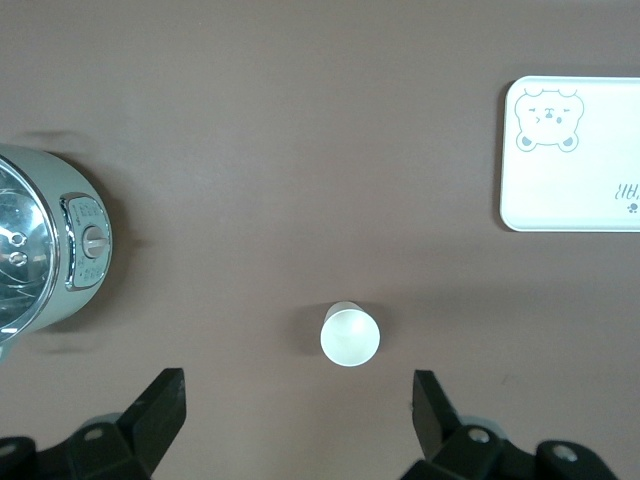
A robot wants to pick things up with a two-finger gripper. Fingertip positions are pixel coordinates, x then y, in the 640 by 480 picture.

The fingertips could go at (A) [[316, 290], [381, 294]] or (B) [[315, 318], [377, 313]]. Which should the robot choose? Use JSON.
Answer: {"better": "B", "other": "slips"}

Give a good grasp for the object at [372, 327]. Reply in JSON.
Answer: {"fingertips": [[316, 338], [380, 321]]}

